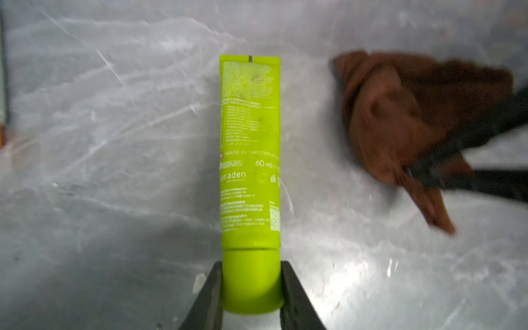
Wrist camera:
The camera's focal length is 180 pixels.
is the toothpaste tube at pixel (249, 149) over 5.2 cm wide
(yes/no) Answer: No.
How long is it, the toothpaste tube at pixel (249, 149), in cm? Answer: 13.2
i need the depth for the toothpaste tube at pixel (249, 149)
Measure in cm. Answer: 10.0
